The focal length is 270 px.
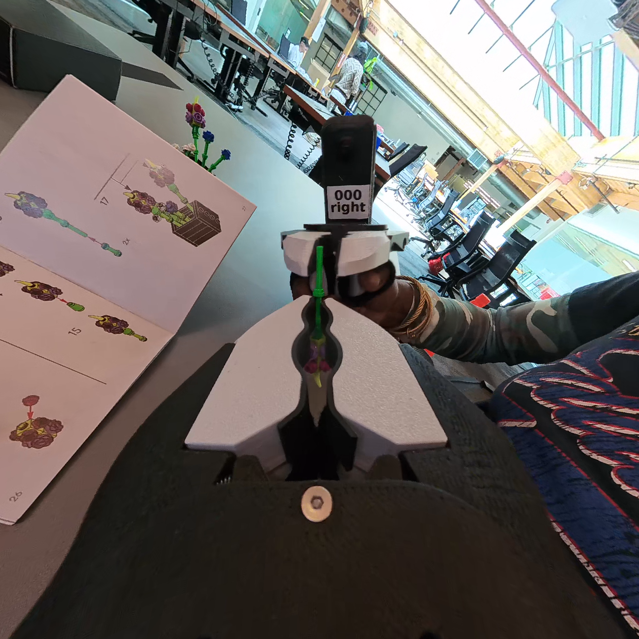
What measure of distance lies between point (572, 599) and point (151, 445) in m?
0.083

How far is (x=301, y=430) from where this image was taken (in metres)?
0.072

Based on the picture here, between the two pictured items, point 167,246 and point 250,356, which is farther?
point 167,246

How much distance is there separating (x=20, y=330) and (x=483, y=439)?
7.54 inches

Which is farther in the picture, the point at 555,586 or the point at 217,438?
the point at 217,438

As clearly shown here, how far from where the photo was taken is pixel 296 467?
0.536 feet

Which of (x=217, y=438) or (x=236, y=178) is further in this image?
(x=236, y=178)

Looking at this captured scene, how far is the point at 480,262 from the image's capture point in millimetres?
2784

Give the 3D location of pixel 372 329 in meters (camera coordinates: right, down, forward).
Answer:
(0.020, 0.004, 0.101)

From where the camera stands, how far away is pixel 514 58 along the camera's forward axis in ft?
15.347

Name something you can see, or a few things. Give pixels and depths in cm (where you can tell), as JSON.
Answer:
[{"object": "lego flower", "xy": [316, 363]}, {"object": "camouflage sleeve", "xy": [501, 328], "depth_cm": 37.3}, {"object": "grey tabletop", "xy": [276, 193], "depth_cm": 46.0}, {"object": "open instruction booklet", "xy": [104, 242], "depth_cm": 15.7}]

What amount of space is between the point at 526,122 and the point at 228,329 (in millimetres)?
7207

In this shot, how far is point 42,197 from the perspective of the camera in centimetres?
14.8

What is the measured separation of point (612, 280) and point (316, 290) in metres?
0.374

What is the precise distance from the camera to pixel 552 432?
208 millimetres

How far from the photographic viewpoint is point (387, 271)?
0.186 m

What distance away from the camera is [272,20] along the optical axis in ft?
15.980

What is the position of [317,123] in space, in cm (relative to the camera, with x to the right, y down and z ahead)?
(-1.0, -110.8, 151.9)
